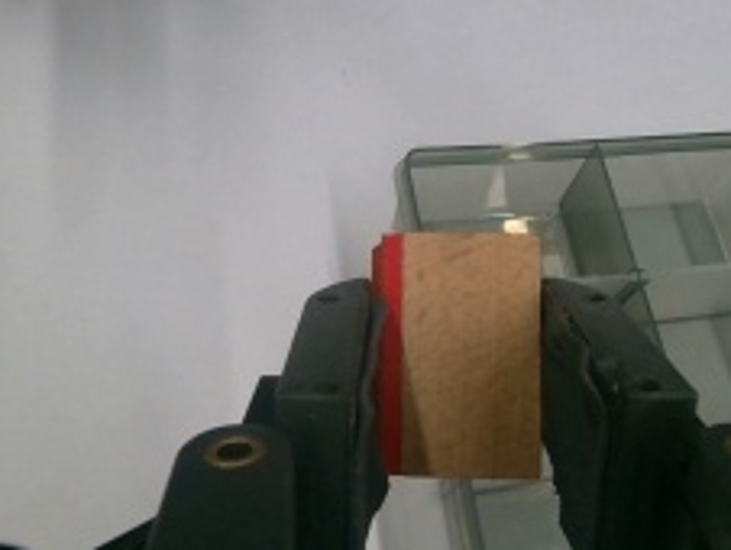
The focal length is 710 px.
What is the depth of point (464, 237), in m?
0.085
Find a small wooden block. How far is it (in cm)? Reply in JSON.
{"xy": [457, 283], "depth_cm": 8.5}
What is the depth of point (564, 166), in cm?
23.3
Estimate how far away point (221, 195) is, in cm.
25.0
